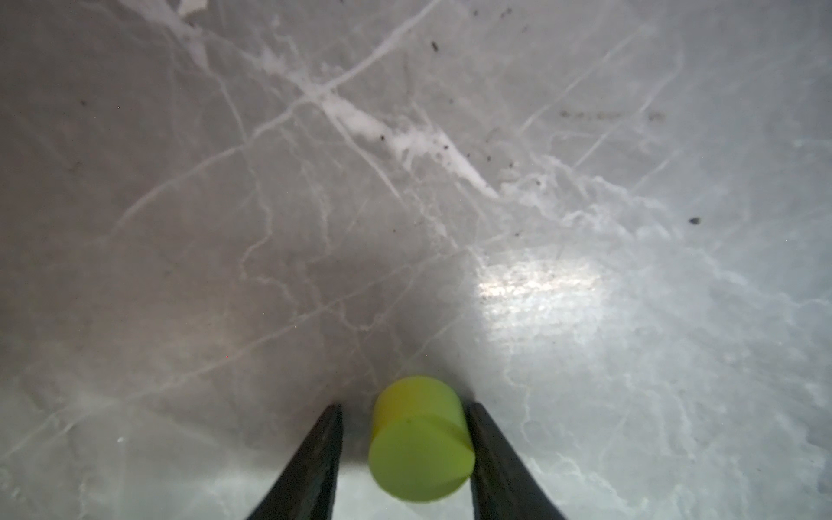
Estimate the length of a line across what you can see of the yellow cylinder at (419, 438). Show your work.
True span ≈ 2.8 cm
Edge pixels: (370, 451), (466, 427)
Span in pixels = √((466 − 370)² + (451 − 427)²) = 99 px
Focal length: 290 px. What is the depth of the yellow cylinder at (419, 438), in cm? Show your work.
Depth = focal length × true span / span in pixels = 290 × 2.8 / 99 = 8.2 cm
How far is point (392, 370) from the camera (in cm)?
9.3
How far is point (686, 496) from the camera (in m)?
0.107
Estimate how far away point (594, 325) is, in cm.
9.0
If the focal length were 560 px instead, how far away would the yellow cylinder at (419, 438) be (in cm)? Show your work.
Depth = focal length × true span / span in pixels = 560 × 2.8 / 99 = 15.8 cm
